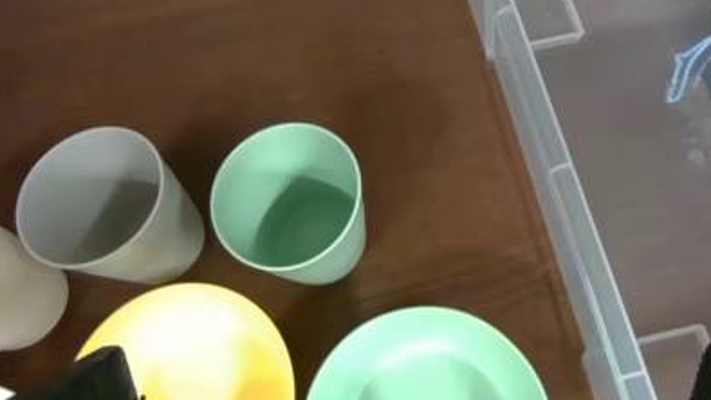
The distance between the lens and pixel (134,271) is 13 inches.
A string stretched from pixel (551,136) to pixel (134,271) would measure 9 inches.
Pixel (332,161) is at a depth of 13 inches.
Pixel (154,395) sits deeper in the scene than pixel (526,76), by 4 inches.
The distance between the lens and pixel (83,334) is 15 inches.
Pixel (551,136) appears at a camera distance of 9 inches.
